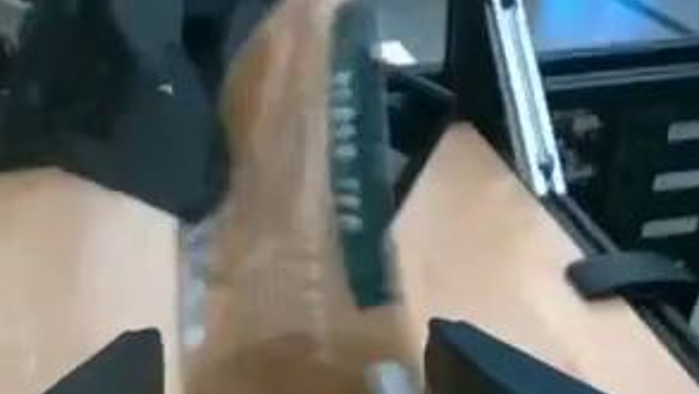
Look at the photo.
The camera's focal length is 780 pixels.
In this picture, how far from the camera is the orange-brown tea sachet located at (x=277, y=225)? Roughly 12.0 cm
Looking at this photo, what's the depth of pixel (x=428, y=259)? Roughly 44.1 cm
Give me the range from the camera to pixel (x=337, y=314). Roughly 11.1 cm
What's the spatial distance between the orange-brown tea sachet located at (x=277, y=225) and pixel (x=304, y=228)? Roughly 0.5 cm
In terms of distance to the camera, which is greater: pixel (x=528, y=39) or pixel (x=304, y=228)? Pixel (x=528, y=39)
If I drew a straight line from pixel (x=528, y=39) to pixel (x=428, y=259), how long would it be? Roughly 18.8 cm
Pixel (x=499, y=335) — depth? Roughly 38.8 cm
